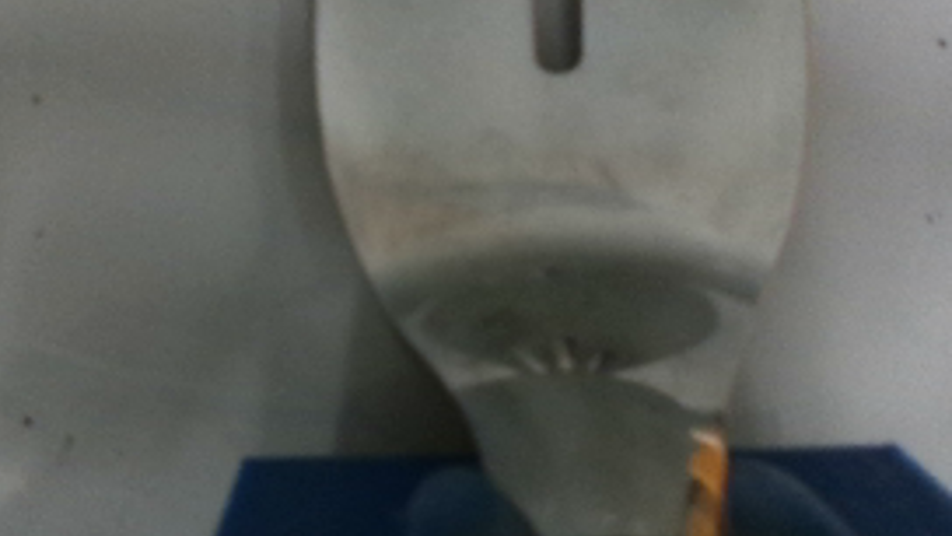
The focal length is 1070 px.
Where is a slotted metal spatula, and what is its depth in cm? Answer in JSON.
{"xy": [561, 85], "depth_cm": 8.6}
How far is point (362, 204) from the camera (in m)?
0.09
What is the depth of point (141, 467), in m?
0.09
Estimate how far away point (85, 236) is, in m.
0.09
